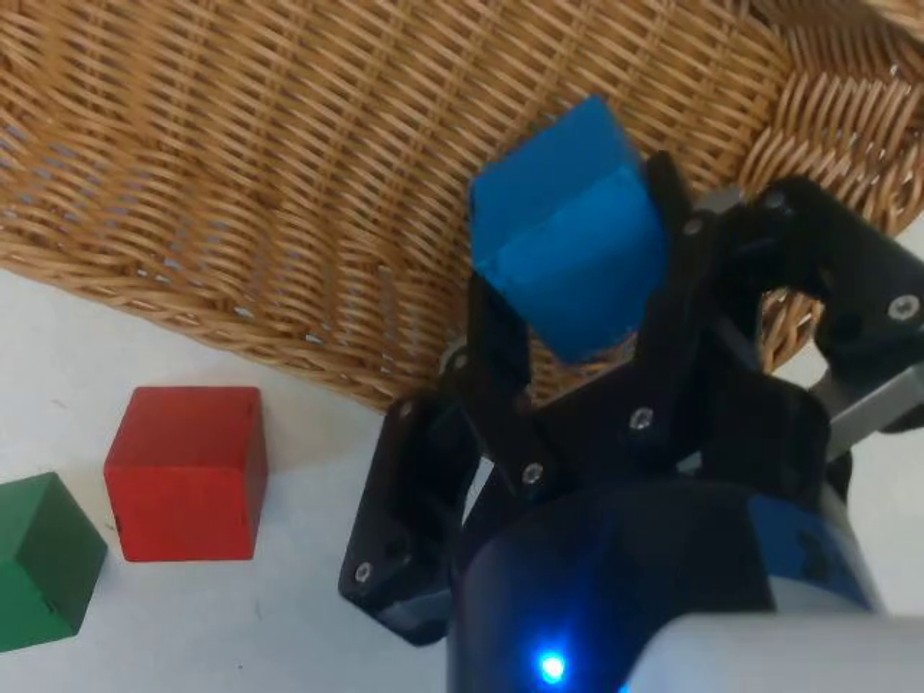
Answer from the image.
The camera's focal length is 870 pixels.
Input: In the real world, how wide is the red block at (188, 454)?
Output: Maybe 6.6cm.
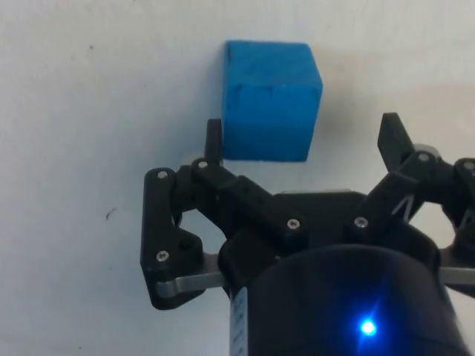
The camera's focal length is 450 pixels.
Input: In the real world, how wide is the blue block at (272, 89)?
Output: Maybe 5.0cm.
